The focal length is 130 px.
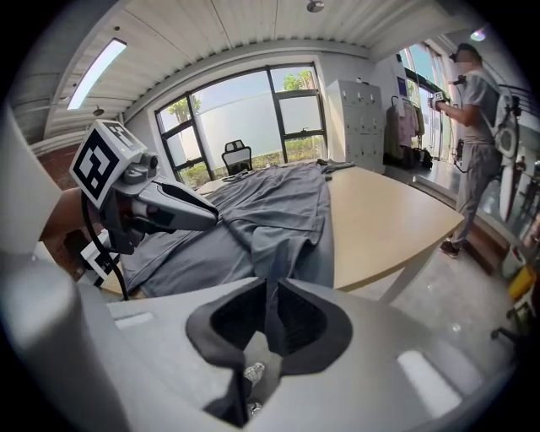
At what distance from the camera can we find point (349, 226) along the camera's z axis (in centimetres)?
21.1

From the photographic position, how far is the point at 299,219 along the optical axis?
253mm

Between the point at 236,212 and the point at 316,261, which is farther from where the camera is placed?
the point at 236,212

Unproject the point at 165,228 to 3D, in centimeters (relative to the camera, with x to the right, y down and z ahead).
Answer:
(-13.0, 1.5, 13.0)

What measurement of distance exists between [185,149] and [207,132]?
65.8 centimetres

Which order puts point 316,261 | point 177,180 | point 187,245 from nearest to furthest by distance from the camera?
1. point 316,261
2. point 187,245
3. point 177,180

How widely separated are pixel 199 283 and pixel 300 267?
154mm

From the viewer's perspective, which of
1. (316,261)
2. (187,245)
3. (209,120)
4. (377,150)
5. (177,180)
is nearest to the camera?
(316,261)

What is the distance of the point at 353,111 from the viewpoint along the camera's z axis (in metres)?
1.443

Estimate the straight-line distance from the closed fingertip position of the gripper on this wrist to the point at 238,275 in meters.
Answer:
0.082

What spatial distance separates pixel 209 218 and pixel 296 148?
279.9 centimetres

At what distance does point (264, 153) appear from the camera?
8.262 feet

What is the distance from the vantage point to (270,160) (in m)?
2.593

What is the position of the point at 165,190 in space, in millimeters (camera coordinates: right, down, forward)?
(-152, -38, 150)

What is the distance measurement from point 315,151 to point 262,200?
107.66 inches

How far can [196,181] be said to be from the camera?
107.71 inches

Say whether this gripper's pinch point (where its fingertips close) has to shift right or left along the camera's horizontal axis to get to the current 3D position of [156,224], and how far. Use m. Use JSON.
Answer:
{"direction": "left", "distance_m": 0.131}

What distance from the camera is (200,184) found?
2.772 meters

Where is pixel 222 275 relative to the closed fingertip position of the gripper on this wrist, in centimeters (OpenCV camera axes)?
(-6.7, 3.7, 7.0)

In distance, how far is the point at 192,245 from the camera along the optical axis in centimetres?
25.8

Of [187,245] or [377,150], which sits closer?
[187,245]

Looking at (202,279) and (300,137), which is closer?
(202,279)

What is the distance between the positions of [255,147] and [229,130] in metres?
0.634

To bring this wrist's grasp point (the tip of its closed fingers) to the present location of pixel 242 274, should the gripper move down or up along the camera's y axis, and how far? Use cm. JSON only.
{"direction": "down", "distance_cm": 3.0}

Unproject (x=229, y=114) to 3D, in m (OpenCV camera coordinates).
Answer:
(-0.845, -2.042, 2.071)

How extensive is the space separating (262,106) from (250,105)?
252 mm

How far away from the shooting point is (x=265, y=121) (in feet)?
7.152
